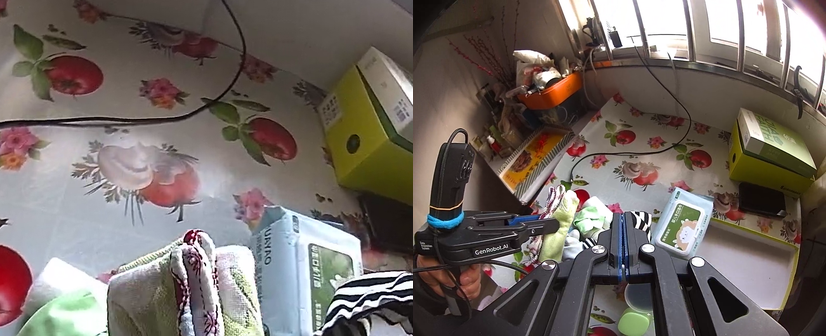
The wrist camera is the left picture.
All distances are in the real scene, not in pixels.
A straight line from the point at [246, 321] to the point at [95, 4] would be 20 inches long.
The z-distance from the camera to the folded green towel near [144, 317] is 5 inches.
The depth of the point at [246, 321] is 5 inches.
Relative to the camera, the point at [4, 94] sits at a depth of 14 inches.
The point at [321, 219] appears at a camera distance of 17 inches.
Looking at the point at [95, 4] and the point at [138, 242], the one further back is the point at [95, 4].
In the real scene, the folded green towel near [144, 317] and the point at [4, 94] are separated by 13 inches, point to point.
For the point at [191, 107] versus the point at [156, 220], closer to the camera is the point at [156, 220].
